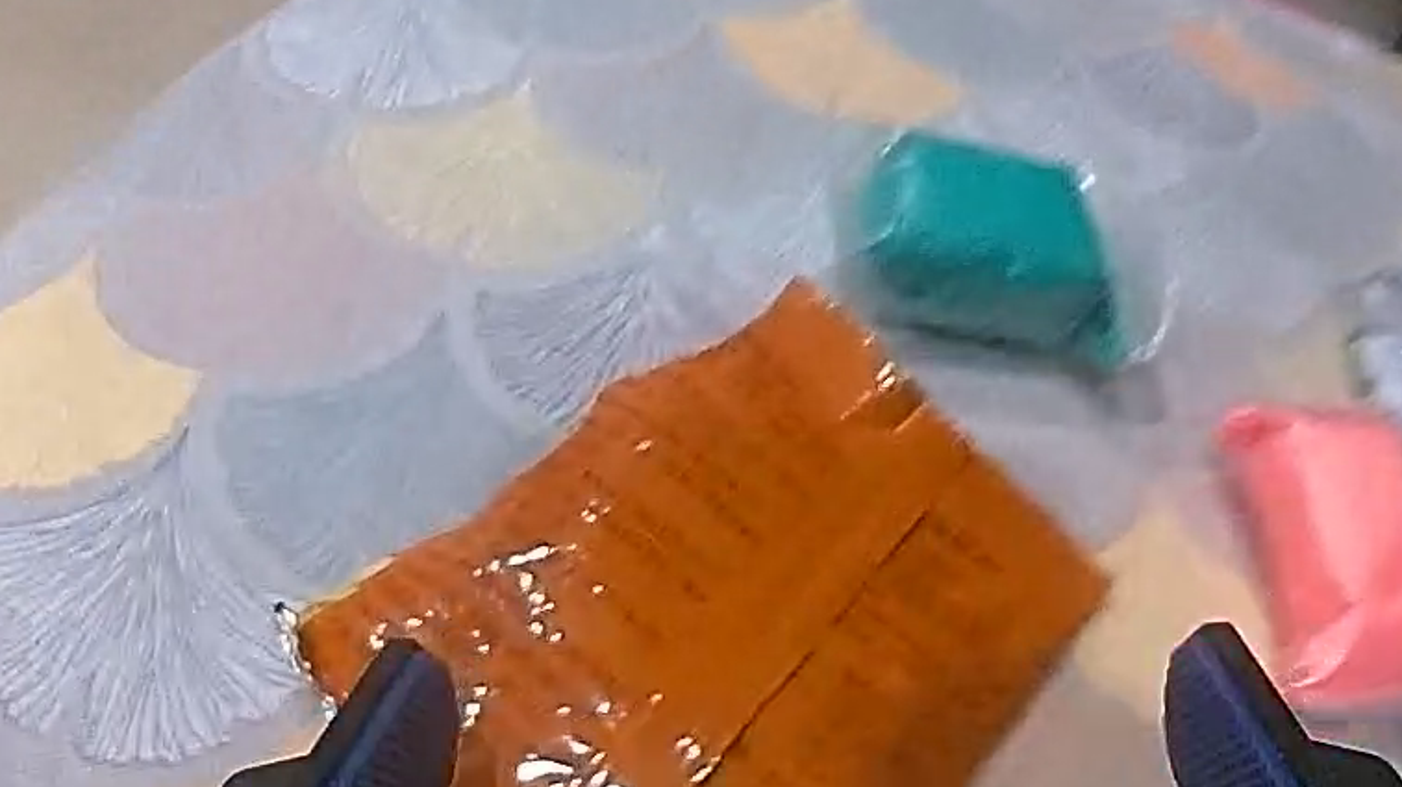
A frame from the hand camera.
Q1. Let's figure out how wide the teal packet seen at <963, 239> is. In m, please. Answer in JSON.
A1. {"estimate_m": 0.047}

Q2. How far away from the viewer does the pink packet seen at <1345, 515> sit, in m? Answer in JSON.
A2. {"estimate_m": 0.181}

Q3. How far into the scene is the orange foil packet seen at <738, 639>, counting from the camera, in m? Answer in JSON.
A3. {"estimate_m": 0.142}

Q4. How far apart, point to point, are the orange foil packet seen at <738, 639> and the pink packet seen at <1345, 515>, in m? Answer in JSON.
A4. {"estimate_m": 0.109}

